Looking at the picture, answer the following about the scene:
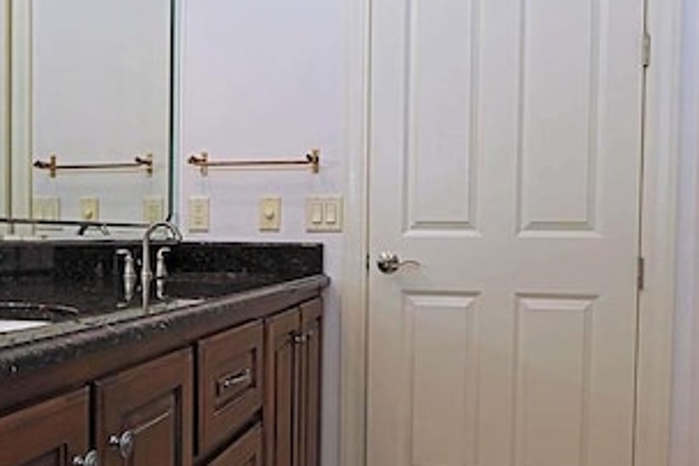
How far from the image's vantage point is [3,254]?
164 cm

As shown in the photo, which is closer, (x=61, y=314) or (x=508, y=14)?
(x=61, y=314)

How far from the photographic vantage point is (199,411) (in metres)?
1.25

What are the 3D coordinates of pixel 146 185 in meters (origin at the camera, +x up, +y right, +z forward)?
(0.15, -0.67, 2.37)

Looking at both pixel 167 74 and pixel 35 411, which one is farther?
pixel 167 74

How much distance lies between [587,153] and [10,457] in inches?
73.2

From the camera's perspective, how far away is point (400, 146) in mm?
2282

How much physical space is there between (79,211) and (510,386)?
1373 millimetres

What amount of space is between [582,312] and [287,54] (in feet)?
3.92

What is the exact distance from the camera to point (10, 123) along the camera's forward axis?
5.72 feet

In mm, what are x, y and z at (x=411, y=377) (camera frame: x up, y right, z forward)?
(-448, 188, 2272)

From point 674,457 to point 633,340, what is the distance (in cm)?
35

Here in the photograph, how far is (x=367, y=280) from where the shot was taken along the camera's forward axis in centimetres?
229

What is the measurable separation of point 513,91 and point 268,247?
34.4 inches

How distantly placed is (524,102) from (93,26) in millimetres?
1287

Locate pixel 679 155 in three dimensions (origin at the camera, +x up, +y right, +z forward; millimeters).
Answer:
(211, 913, 2133)

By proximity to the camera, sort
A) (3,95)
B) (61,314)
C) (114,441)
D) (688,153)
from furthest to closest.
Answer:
(688,153), (3,95), (61,314), (114,441)

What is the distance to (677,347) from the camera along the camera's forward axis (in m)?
2.13

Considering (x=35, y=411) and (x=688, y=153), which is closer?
(x=35, y=411)

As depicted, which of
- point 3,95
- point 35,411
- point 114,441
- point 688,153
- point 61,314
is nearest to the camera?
point 35,411

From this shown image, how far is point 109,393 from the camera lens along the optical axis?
0.92m

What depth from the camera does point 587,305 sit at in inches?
86.2

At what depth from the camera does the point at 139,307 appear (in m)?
1.17
